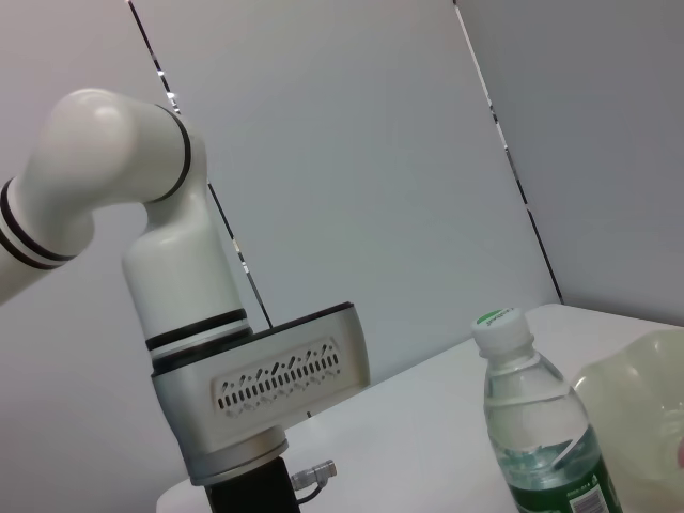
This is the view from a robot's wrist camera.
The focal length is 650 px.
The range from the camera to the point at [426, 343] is 925mm.
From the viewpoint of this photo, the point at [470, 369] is 818mm away.
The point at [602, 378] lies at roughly 553mm from the camera.
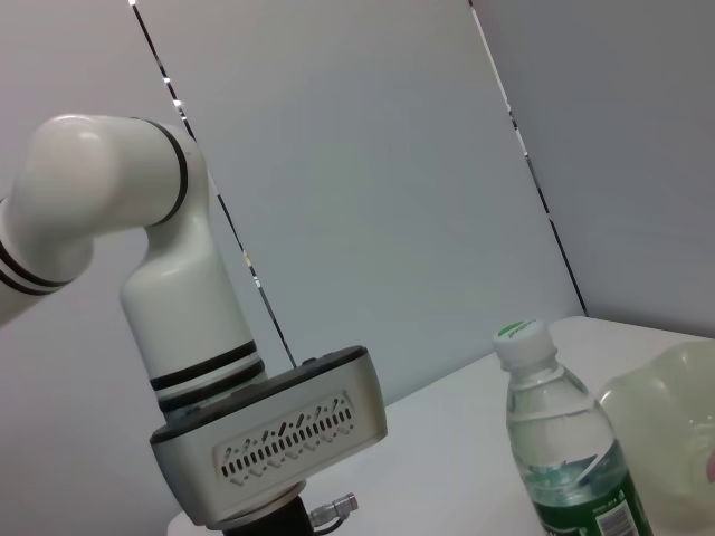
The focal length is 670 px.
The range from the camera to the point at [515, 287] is 944mm.
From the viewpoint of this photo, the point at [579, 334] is 873mm away.
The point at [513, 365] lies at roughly 383mm from the camera.
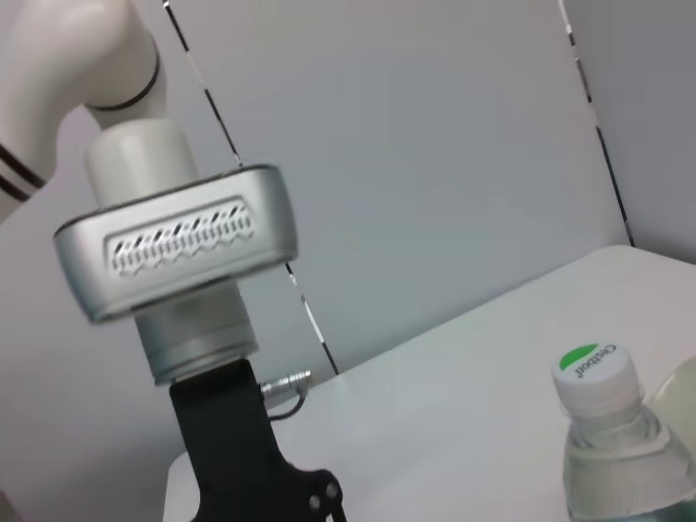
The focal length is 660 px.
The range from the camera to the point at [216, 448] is 357mm.
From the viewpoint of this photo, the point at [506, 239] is 809mm away.
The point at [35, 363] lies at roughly 735mm from the camera.
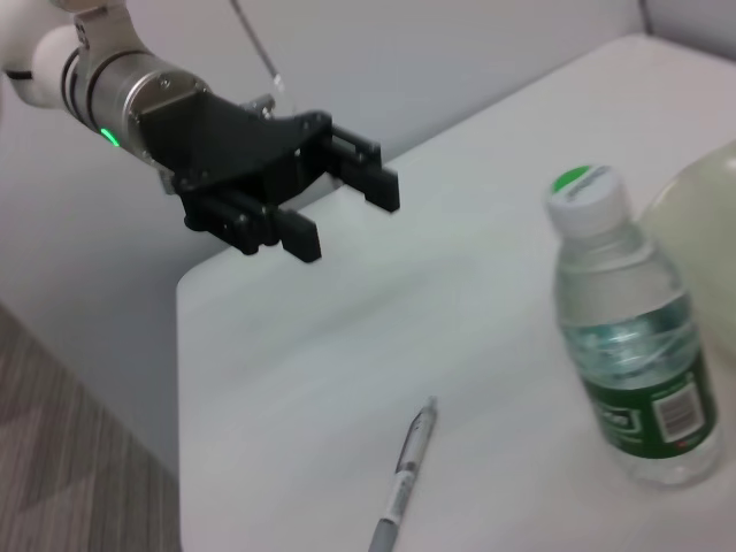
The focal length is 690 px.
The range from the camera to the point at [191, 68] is 731mm.
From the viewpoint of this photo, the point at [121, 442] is 1951mm away.
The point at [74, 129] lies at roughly 725mm from the camera.
